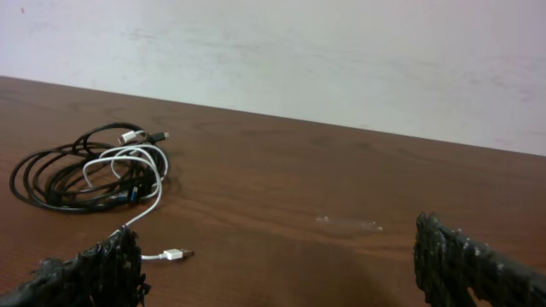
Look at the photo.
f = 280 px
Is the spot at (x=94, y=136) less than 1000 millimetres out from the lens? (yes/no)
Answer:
yes
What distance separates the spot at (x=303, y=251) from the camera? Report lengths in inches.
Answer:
around 12.1 inches
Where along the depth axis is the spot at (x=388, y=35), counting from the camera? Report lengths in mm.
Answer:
around 508 millimetres
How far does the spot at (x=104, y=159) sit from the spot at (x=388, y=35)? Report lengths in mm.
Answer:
around 512 millimetres
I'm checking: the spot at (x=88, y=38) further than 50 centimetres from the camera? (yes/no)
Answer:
yes
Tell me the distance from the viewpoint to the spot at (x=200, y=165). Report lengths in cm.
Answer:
around 43.9 centimetres
